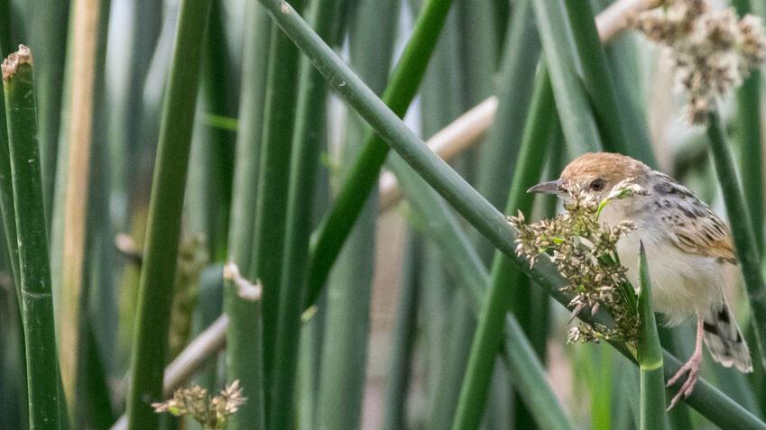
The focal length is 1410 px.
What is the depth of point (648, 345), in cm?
55.7
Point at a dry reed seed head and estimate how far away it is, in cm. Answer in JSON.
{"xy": [586, 262], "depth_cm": 57.0}
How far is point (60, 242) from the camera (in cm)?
82.7
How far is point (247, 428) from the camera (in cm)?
72.8
